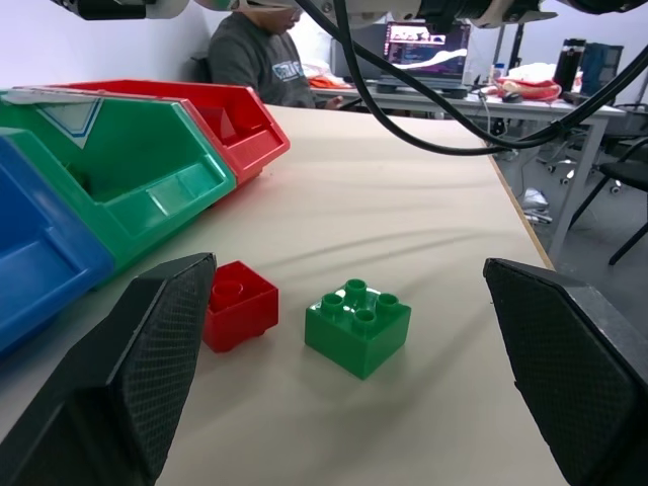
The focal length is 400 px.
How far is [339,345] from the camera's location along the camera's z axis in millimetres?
163

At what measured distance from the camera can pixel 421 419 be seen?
14.5 cm

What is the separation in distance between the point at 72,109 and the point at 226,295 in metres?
0.205

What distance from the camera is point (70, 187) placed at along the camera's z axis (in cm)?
17.2

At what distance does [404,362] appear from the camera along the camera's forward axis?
0.562 feet

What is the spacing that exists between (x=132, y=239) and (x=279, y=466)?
12.2 centimetres

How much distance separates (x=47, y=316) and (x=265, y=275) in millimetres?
108

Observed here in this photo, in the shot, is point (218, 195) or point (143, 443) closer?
point (143, 443)

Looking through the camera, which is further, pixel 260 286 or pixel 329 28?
pixel 329 28

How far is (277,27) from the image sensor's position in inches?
44.90

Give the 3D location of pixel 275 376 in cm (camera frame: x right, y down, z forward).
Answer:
(-1.9, 5.3, 16.1)

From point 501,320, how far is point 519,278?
0.014m

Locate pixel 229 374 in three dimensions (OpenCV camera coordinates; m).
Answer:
(-0.038, 0.052, 0.160)

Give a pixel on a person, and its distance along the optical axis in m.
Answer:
(257,57), 1.143 m

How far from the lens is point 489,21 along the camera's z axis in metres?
0.248

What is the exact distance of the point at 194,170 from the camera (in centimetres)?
25.5

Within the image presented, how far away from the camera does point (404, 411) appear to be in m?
0.148

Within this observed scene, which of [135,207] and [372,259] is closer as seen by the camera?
[135,207]
